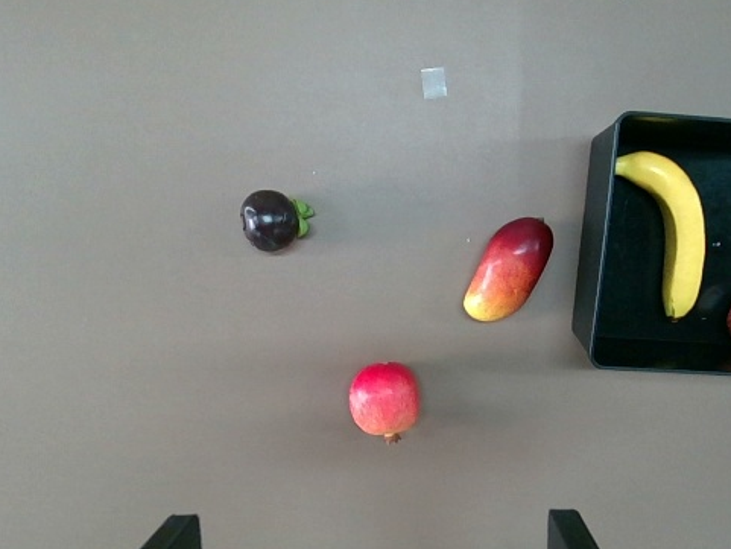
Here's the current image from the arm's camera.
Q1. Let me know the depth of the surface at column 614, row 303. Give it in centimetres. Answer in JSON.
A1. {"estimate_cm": 63.3}

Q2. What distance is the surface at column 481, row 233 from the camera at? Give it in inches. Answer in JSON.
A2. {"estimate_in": 25.0}

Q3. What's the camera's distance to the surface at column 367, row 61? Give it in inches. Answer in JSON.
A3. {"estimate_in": 24.4}

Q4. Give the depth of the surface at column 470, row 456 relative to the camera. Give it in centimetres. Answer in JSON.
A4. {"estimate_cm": 66.7}

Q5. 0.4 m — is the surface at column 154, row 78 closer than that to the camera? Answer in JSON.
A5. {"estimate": false}

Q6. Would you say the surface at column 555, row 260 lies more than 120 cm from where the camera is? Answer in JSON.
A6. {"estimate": false}

